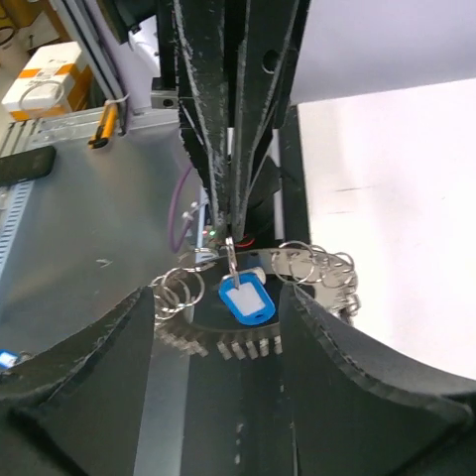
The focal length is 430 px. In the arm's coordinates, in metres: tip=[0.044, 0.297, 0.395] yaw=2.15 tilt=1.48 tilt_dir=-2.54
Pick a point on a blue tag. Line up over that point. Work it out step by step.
Blue tag: pixel (249, 302)
Where the gripper would land: (303, 454)
Error right in the image: about 0.001 m
Error up in the image: about 0.024 m
Image right, in the arm's axes = (cos(yaw), sin(yaw)) = (cos(2.15), sin(2.15)) = (-0.547, 0.837)
Image up, in the arm's axes = (-sin(yaw), cos(yaw)) = (-0.837, -0.547)
Move = error right * image right + error up * image up = 0.001 * (-0.547, 0.837) + 0.024 * (-0.837, -0.547) = (-0.021, -0.012) m
Goal = tip + move = (0.044, 0.297) + (-0.021, -0.012) = (0.023, 0.285) m
Distance to move = sqrt((-0.021)^2 + (-0.012)^2) = 0.024 m
Lined up already (within 0.02 m)? 0.024 >= 0.02, so no
